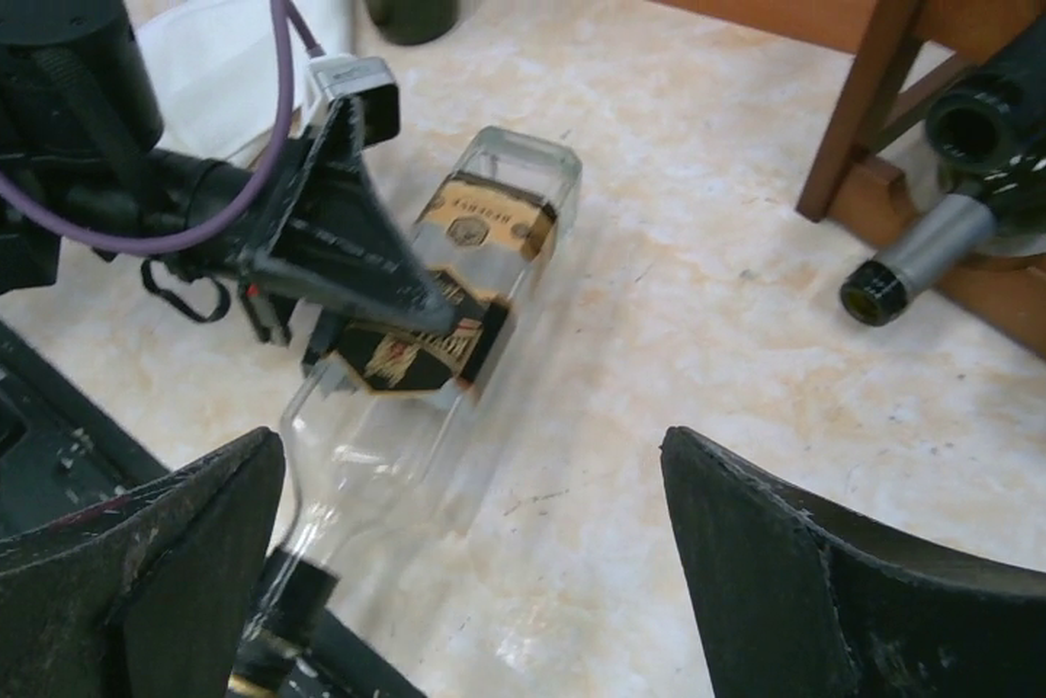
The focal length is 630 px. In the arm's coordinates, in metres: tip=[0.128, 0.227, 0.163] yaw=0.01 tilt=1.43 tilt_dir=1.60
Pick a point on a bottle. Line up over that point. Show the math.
Bottle: at (455, 291)
Where the gripper would land: (531, 583)
Error right in the image ≈ -0.021 m
Error up in the image ≈ 0.105 m
Image right, in the arm's axes = (cos(yaw), sin(yaw)) = (cos(0.01), sin(0.01)) = (1.000, 0.010)
Image up, in the arm's axes = (-sin(yaw), cos(yaw)) = (-0.010, 1.000)
Move = error right × image right + error up × image up = -0.021 × (1.000, 0.010) + 0.105 × (-0.010, 1.000) = (-0.022, 0.105) m
New position = tip + move = (0.128, 0.227) + (-0.022, 0.105) = (0.106, 0.332) m
Length of the move = √((-0.022)² + 0.105²) = 0.107 m
Already lined up (within 0.02 m)? 0.107 ≥ 0.02, so no
